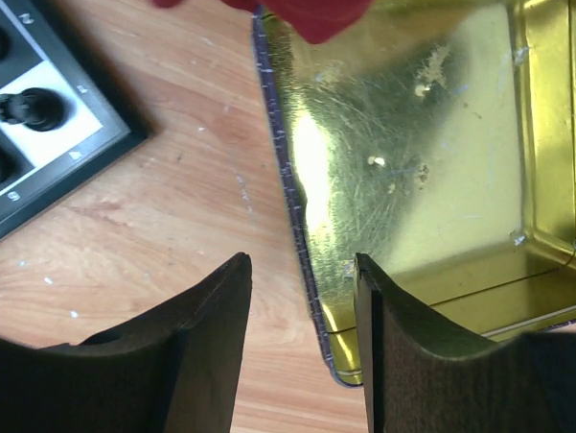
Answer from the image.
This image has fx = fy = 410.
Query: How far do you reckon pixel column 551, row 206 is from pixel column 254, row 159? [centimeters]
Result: 17.7 centimetres
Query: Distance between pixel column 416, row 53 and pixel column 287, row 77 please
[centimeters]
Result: 6.8 centimetres
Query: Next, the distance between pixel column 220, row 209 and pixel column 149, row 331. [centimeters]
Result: 13.5 centimetres
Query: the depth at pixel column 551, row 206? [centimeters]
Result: 23.3 centimetres
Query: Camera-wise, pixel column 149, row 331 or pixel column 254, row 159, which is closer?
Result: pixel column 149, row 331
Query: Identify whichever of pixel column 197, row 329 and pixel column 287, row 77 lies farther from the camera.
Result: pixel column 287, row 77
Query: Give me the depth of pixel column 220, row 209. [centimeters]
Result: 21.3 centimetres
